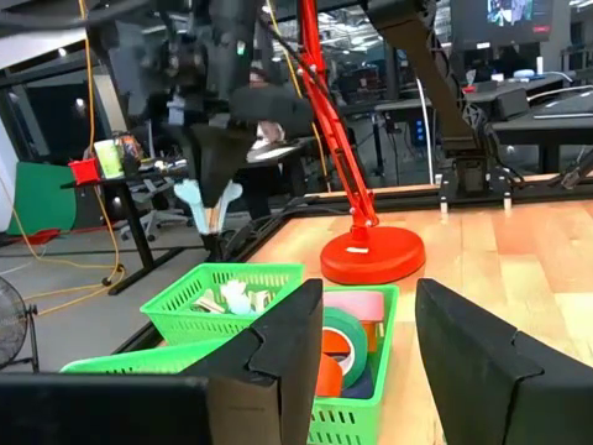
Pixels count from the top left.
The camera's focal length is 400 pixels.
(1) If the picture stays fixed, which way must the frame move to put the green basket at (185, 325) in the centre, right or left?
1) right
2) left
Solution: 2
(2) If the gripper moved left, as seen from its wrist camera, would that carry it toward the red desk lamp at (374, 254)?
1) yes
2) no
Solution: 2
